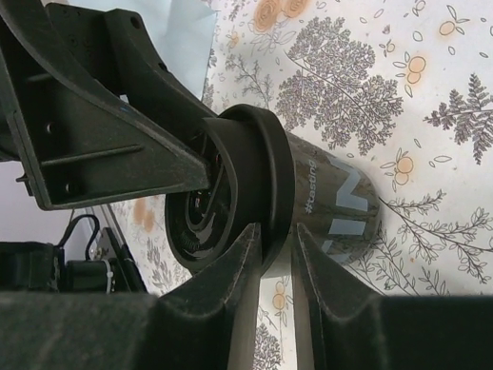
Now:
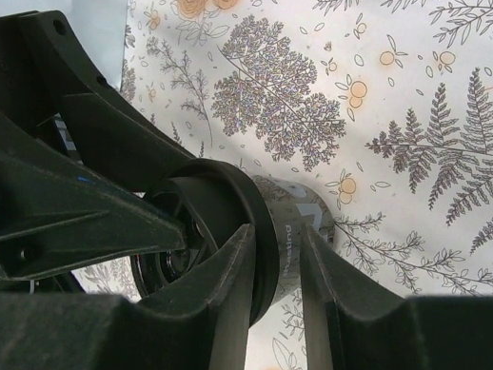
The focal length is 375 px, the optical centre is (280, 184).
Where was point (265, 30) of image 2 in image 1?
[327, 28]
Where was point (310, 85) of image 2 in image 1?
[368, 69]
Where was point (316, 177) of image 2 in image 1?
[371, 160]
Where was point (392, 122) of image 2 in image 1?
[453, 91]
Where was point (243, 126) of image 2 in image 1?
[302, 119]
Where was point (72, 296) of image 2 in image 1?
on the gripper
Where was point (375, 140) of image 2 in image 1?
[434, 112]
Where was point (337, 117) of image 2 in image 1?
[394, 96]
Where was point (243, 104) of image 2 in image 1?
[304, 99]
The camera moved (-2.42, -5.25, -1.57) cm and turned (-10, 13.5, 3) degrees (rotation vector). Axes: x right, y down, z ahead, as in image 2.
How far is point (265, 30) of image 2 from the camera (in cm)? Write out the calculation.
Same point in image 1: (327, 28)
Lens distortion: small
Corrected for the turn = (327, 28) rotated by (10, -13.5, -3) degrees = (227, -56)
Parallax in y = -56 - 30 = -86 px
Pixels from centre = -56 - 184 = -240 px
Depth = (focal length · move down - pixels from centre · move ahead) / parallax = (375 · (-5.25) - (-240) · (-1.57)) / (-86) = (-1968.75 - 376.8) / (-86) = -2345.55 / (-86) = 27.3 cm
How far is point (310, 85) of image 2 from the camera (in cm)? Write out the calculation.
Same point in image 1: (368, 69)
Lens distortion: small
Corrected for the turn = (368, 69) rotated by (10, -13.5, -3) degrees = (273, -6)
Parallax in y = -6 - 85 = -91 px
Pixels from centre = -6 - 184 = -190 px
Depth = (focal length · move down - pixels from centre · move ahead) / parallax = (375 · (-5.25) - (-190) · (-1.57)) / (-91) = (-1968.75 - 298.3) / (-91) = -2267.05 / (-91) = 24.9 cm
